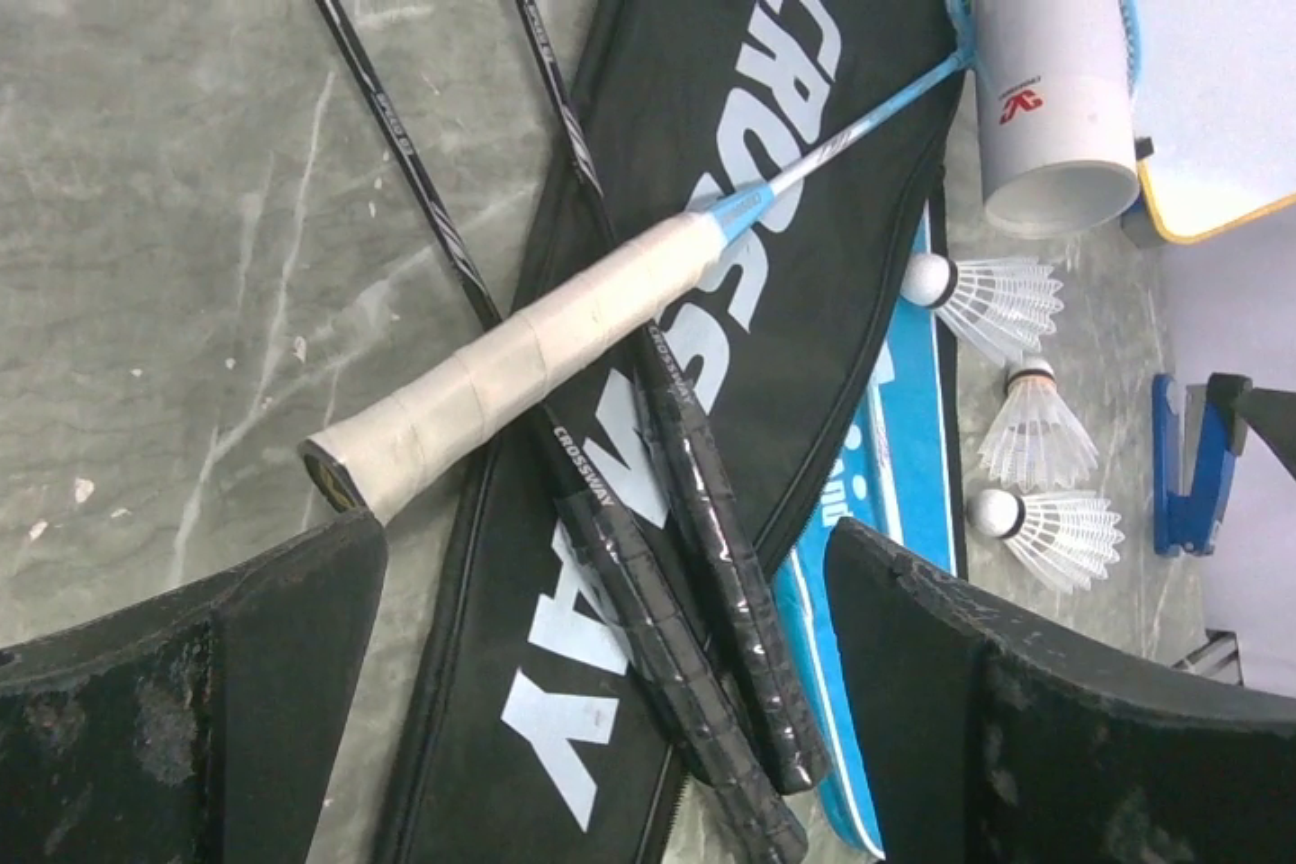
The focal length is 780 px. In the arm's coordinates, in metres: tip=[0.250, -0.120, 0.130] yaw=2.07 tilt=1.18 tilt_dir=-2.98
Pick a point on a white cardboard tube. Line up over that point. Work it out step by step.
White cardboard tube: pixel (1050, 80)
Where the gripper would land: (376, 540)
Offset right in the picture ≈ 0.257 m
Offset up in the picture ≈ 0.213 m
Picture right, in the arm's axes = (cos(yaw), sin(yaw)) = (cos(2.07), sin(2.07)) = (-0.479, 0.878)
Picture up, in the arm's axes = (-sin(yaw), cos(yaw)) = (-0.878, -0.479)
Move = offset right × picture right + offset up × picture up = 0.257 × (-0.479, 0.878) + 0.213 × (-0.878, -0.479) = (-0.310, 0.124) m
New position = tip + move = (0.250, -0.120) + (-0.310, 0.124) = (-0.060, 0.004) m
Length of the move = √((-0.310)² + 0.124²) = 0.334 m
Lined up already (within 0.02 m)? 0.334 ≥ 0.02, so no
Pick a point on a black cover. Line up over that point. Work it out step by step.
Black cover: pixel (778, 332)
Where the gripper would land: (376, 540)
Offset right in the picture ≈ 0.157 m
Offset up in the picture ≈ 0.092 m
Picture right, in the arm's axes = (cos(yaw), sin(yaw)) = (cos(2.07), sin(2.07)) = (-0.479, 0.878)
Picture up, in the arm's axes = (-sin(yaw), cos(yaw)) = (-0.878, -0.479)
Move = offset right × picture right + offset up × picture up = 0.157 × (-0.479, 0.878) + 0.092 × (-0.878, -0.479) = (-0.156, 0.094) m
New position = tip + move = (0.250, -0.120) + (-0.156, 0.094) = (0.094, -0.026) m
Length of the move = √((-0.156)² + 0.094²) = 0.182 m
Lined up already (within 0.02 m)? 0.182 ≥ 0.02, so no
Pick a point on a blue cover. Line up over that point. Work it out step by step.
Blue cover: pixel (890, 485)
Where the gripper would land: (376, 540)
Offset right in the picture ≈ 0.239 m
Offset up in the picture ≈ 0.034 m
Picture right, in the arm's axes = (cos(yaw), sin(yaw)) = (cos(2.07), sin(2.07)) = (-0.479, 0.878)
Picture up, in the arm's axes = (-sin(yaw), cos(yaw)) = (-0.878, -0.479)
Move = offset right × picture right + offset up × picture up = 0.239 × (-0.479, 0.878) + 0.034 × (-0.878, -0.479) = (-0.144, 0.194) m
New position = tip + move = (0.250, -0.120) + (-0.144, 0.194) = (0.106, 0.074) m
Length of the move = √((-0.144)² + 0.194²) = 0.242 m
Lined up already (within 0.02 m)? 0.242 ≥ 0.02, so no
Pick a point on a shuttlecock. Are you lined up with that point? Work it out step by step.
Shuttlecock: pixel (1055, 526)
Where the gripper would land: (376, 540)
Offset right in the picture ≈ 0.372 m
Offset up in the picture ≈ 0.018 m
Picture right, in the arm's axes = (cos(yaw), sin(yaw)) = (cos(2.07), sin(2.07)) = (-0.479, 0.878)
Picture up, in the arm's axes = (-sin(yaw), cos(yaw)) = (-0.878, -0.479)
Move = offset right × picture right + offset up × picture up = 0.372 × (-0.479, 0.878) + 0.018 × (-0.878, -0.479) = (-0.194, 0.318) m
New position = tip + move = (0.250, -0.120) + (-0.194, 0.318) = (0.056, 0.198) m
Length of the move = √((-0.194)² + 0.318²) = 0.373 m
Lined up (within 0.02 m)? 0.373 ≥ 0.02, so no
